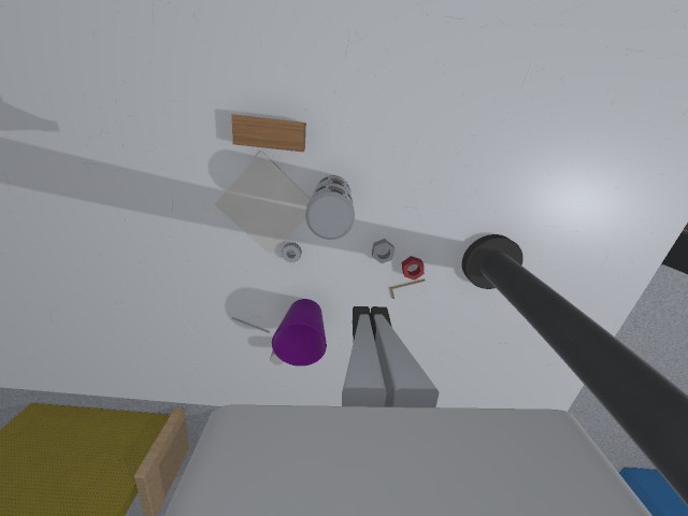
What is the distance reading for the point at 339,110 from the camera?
0.38 m

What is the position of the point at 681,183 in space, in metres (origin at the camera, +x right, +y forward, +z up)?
(0.501, 0.425, 0.111)

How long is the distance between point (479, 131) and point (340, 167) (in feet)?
0.65

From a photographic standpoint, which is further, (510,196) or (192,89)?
(510,196)

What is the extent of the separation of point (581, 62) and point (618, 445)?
2.20 m

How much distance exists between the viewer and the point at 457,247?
18.23 inches

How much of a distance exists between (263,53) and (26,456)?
6.171 feet

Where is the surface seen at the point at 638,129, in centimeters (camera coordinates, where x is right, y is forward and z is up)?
(40.6, 39.5, 17.8)

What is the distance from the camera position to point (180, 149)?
15.73 inches

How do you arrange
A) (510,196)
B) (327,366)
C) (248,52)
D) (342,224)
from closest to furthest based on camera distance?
(342,224) < (248,52) < (510,196) < (327,366)

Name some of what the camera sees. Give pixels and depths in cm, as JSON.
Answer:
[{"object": "nut", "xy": [385, 256], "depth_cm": 45.9}, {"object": "tile", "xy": [264, 202], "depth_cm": 42.7}, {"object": "hex key", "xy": [403, 286], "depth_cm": 48.6}, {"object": "can", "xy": [330, 209], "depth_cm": 29.9}, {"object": "gear", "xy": [288, 255], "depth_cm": 45.7}, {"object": "block", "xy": [269, 132], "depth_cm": 36.8}]

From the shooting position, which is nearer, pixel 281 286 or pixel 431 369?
pixel 281 286

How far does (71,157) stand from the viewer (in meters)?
0.40

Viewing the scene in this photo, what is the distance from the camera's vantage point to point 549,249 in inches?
18.36

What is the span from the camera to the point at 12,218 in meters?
0.44

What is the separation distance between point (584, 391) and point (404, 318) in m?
1.55

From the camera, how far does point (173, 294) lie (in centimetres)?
49.2

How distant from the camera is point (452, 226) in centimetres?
44.8
